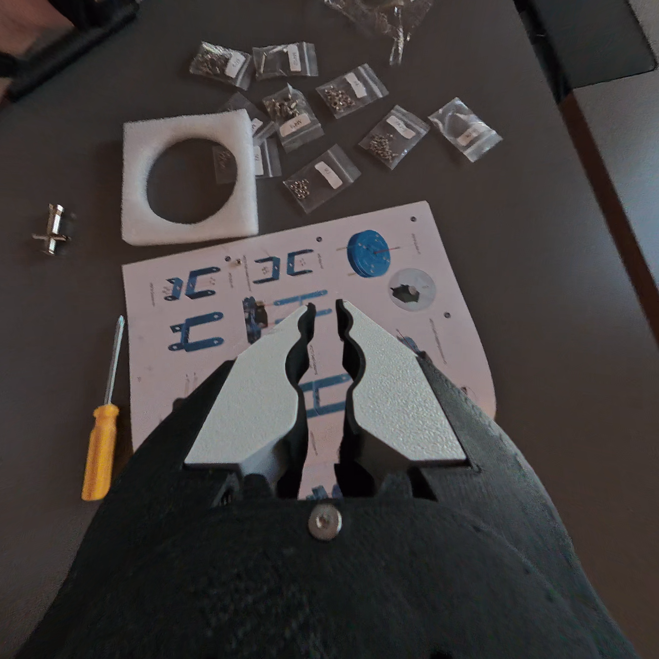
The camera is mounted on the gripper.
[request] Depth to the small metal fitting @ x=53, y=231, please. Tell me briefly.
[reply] The z-distance from the camera to the small metal fitting @ x=53, y=231 is 24.6 cm.
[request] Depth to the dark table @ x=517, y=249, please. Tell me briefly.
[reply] The z-distance from the camera to the dark table @ x=517, y=249 is 25.2 cm.
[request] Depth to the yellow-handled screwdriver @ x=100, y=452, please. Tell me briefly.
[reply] The z-distance from the camera to the yellow-handled screwdriver @ x=100, y=452 is 21.1 cm.
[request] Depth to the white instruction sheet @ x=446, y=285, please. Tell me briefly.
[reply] The z-distance from the camera to the white instruction sheet @ x=446, y=285 is 24.2 cm.
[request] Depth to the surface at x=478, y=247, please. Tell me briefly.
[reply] The z-distance from the camera to the surface at x=478, y=247 is 25.2 cm.
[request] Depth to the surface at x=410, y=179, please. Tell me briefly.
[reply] The z-distance from the camera to the surface at x=410, y=179 is 26.2 cm.
